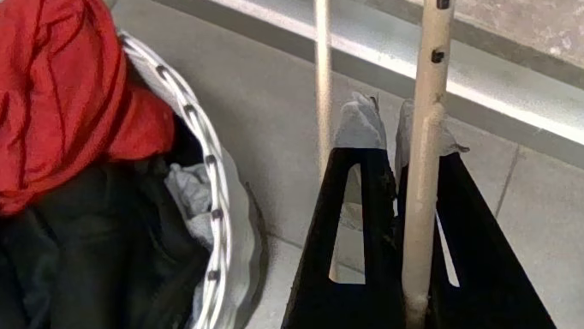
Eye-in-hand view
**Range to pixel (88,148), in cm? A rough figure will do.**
41 centimetres

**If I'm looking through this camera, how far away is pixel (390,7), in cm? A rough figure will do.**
50 centimetres

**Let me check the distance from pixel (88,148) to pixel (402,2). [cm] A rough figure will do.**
29 centimetres

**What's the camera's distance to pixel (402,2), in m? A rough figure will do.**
0.49 metres

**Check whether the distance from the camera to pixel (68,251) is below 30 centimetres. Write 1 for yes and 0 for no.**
0

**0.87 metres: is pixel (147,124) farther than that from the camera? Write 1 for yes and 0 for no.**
0

